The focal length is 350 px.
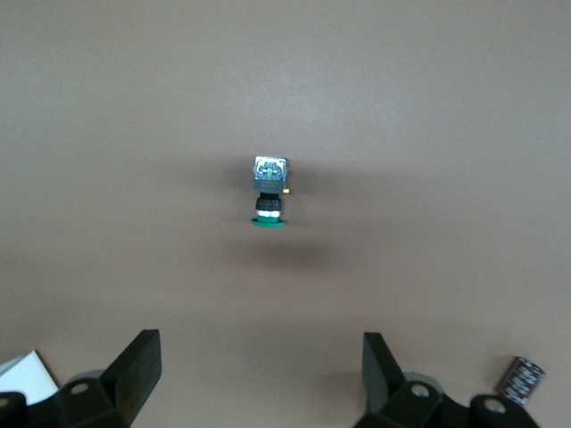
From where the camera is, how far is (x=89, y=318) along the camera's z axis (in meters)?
0.455

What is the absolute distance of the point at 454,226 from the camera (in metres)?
0.404

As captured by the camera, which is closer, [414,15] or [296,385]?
[414,15]

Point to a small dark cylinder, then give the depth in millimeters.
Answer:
[518, 379], 423 millimeters

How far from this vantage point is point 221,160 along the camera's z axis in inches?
15.76

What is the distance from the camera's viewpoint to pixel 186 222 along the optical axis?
1.374ft

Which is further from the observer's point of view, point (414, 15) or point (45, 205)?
point (45, 205)

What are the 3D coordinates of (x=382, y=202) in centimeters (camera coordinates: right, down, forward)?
(11.0, -1.5, 40.2)

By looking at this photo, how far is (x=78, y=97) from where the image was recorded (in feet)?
1.284

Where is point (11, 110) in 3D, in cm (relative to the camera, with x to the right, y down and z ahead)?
(-32.2, -12.3, 39.8)

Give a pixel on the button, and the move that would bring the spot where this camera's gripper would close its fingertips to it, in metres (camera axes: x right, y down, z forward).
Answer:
[269, 190], offset (-0.009, -0.087, 0.212)

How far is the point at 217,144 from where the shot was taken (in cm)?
39.6

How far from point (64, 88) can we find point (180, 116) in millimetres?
137

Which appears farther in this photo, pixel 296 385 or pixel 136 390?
pixel 296 385

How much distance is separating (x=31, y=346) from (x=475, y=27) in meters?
0.673

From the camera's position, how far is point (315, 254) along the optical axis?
0.421 meters

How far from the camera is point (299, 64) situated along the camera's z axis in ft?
1.223

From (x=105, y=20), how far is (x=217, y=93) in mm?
142

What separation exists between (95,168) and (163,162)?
8.4 centimetres
